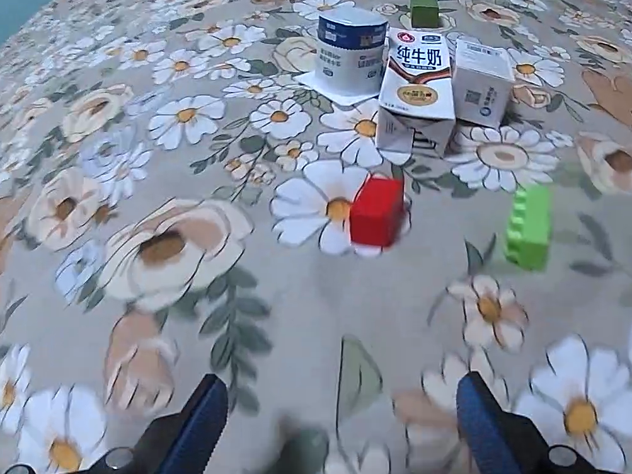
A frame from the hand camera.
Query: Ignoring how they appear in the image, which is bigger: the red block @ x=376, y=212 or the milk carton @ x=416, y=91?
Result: the milk carton
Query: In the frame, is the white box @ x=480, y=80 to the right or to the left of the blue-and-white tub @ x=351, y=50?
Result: right
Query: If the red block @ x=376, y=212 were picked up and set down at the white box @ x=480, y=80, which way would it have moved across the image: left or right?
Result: right
